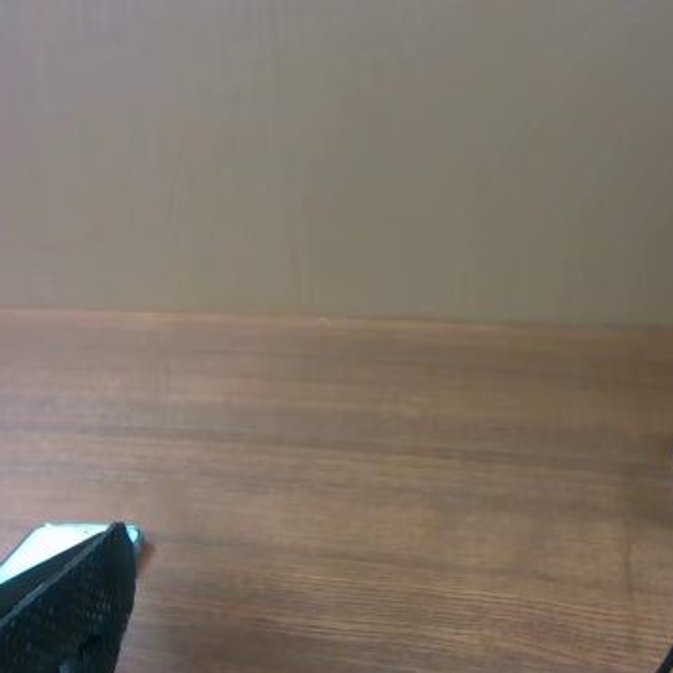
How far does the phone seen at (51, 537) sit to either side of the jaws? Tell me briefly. 8.7 inches to the left.
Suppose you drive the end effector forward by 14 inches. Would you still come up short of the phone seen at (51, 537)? no
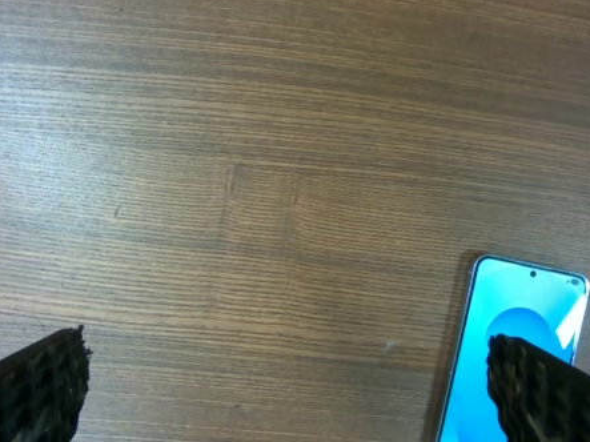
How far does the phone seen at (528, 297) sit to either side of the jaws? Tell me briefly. 5.3 inches to the right.
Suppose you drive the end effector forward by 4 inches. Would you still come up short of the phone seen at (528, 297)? yes
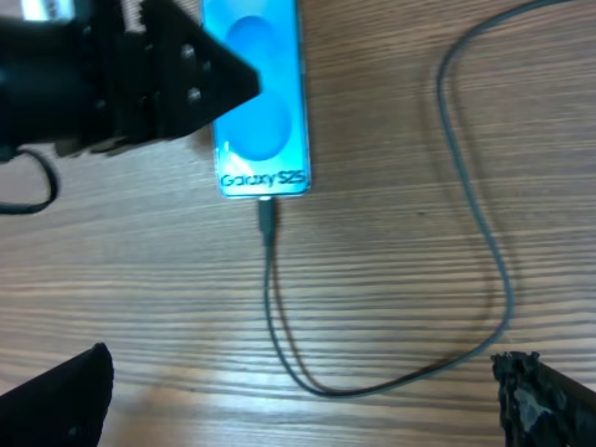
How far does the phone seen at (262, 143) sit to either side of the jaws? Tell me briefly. 1.2 inches to the left.
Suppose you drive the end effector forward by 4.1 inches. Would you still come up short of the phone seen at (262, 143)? yes
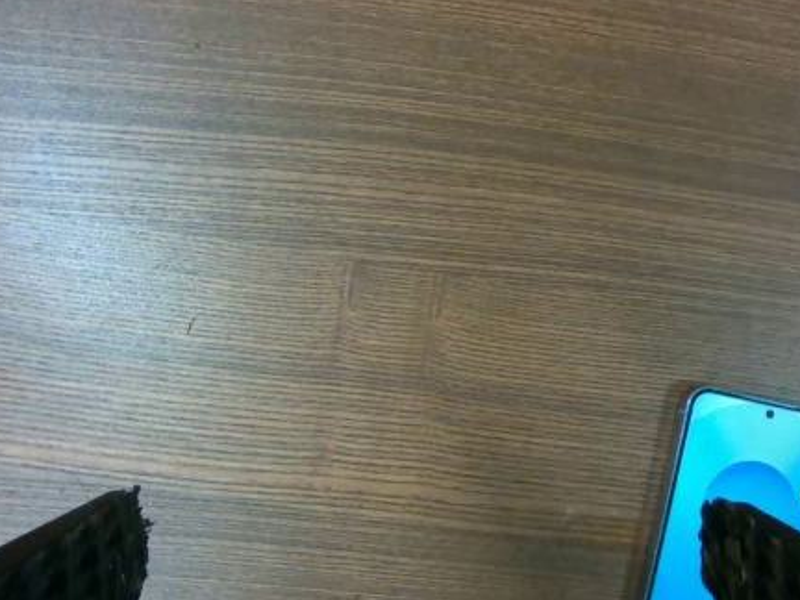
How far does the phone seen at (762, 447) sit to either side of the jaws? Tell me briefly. 5.4 inches to the right.
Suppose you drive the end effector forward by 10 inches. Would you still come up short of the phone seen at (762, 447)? no
